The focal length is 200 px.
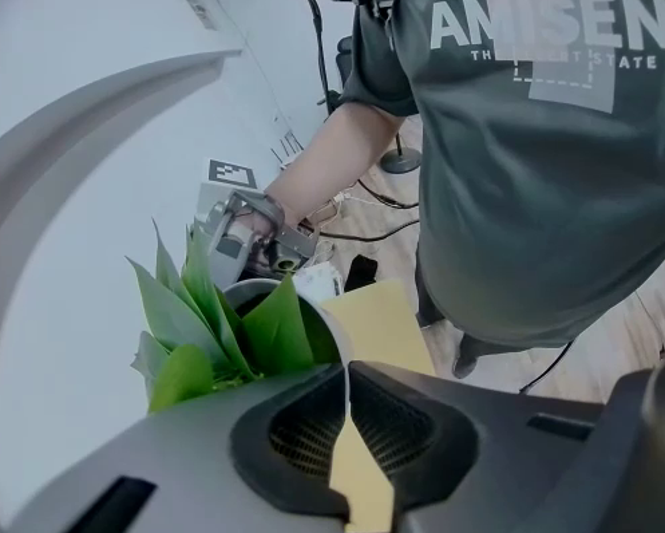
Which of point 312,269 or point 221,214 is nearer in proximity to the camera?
point 221,214

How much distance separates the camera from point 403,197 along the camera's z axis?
151.6 centimetres

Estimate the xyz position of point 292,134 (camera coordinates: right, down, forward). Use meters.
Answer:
(-0.401, -1.275, 1.738)

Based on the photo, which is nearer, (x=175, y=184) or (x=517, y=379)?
(x=175, y=184)

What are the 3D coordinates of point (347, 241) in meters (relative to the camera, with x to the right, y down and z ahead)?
(0.111, -0.189, 1.521)

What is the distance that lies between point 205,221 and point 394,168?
182.2cm

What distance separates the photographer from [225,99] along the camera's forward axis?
1.07 m

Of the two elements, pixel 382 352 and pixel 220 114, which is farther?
pixel 220 114

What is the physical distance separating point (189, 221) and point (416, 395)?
2.719ft

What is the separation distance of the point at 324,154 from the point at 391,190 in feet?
4.87

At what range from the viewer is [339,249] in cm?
151.3

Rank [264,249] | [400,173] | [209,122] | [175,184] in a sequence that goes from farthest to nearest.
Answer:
1. [400,173]
2. [209,122]
3. [175,184]
4. [264,249]

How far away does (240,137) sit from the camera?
1157 mm

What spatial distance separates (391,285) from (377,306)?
6.4 centimetres

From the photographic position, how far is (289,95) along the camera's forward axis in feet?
5.52

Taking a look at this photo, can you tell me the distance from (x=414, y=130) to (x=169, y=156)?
2247 millimetres

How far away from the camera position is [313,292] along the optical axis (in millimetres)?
1103

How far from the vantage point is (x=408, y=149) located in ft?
5.58

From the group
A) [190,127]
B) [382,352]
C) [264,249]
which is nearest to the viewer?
[264,249]

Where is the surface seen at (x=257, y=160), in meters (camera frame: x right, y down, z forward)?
(-0.549, -0.768, 1.323)

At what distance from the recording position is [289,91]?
165.0 cm

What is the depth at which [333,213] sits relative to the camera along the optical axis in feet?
5.46

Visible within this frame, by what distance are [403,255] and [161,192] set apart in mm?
1323
